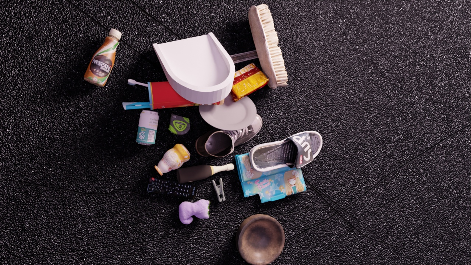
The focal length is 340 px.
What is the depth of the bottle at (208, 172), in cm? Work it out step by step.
Opposite edges: (176, 176), (234, 167)
Physical span across the view: about 18.4 cm
Span in the image = sqrt((234 - 176)^2 + (176 - 167)^2) = 59 px
Distance = focal length * physical span / span in the image = 340 * 18.4 / 59 = 106.0 cm
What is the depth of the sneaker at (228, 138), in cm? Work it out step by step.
Opposite edges: (195, 148), (262, 125)
Physical span across the view: about 22.0 cm
Span in the image = sqrt((262 - 195)^2 + (148 - 125)^2) = 71 px
Distance = focal length * physical span / span in the image = 340 * 22.0 / 71 = 105.4 cm
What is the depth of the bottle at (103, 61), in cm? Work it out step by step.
Opposite edges: (116, 29), (92, 83)
Physical span across the view: about 16.9 cm
Span in the image = sqrt((116 - 92)^2 + (83 - 29)^2) = 59 px
Distance = focal length * physical span / span in the image = 340 * 16.9 / 59 = 97.4 cm
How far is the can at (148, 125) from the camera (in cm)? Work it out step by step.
Opposite edges: (150, 110), (144, 145)
Physical span across the view: about 10.5 cm
Span in the image = sqrt((150 - 144)^2 + (145 - 110)^2) = 36 px
Distance = focal length * physical span / span in the image = 340 * 10.5 / 36 = 99.2 cm
